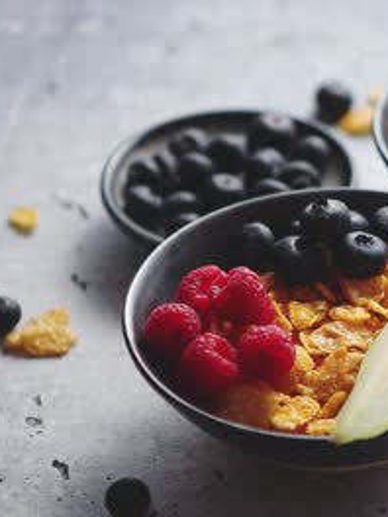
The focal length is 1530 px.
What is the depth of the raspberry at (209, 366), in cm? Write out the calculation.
Endpoints: (178, 365), (239, 365)
Real size ≈ 1.9 cm
Size in pixels = 239 − 178 = 61 px
Distance = focal length × real size / size in pixels = 1530 × 1.9 / 61 = 47.7 cm
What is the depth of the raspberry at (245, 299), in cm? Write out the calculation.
Endpoints: (215, 304), (273, 304)
Real size ≈ 1.9 cm
Size in pixels = 273 − 215 = 58 px
Distance = focal length × real size / size in pixels = 1530 × 1.9 / 58 = 50.1 cm
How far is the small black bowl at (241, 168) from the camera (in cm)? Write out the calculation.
Endpoints: (102, 205), (335, 133)
Real size ≈ 10.5 cm
Size in pixels = √((335 − 102)² + (205 − 133)²) = 244 px
Distance = focal length × real size / size in pixels = 1530 × 10.5 / 244 = 65.8 cm
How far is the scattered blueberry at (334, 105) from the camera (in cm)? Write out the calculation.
Endpoints: (334, 80), (334, 124)
Real size ≈ 2.1 cm
Size in pixels = 124 − 80 = 44 px
Distance = focal length × real size / size in pixels = 1530 × 2.1 / 44 = 73.0 cm
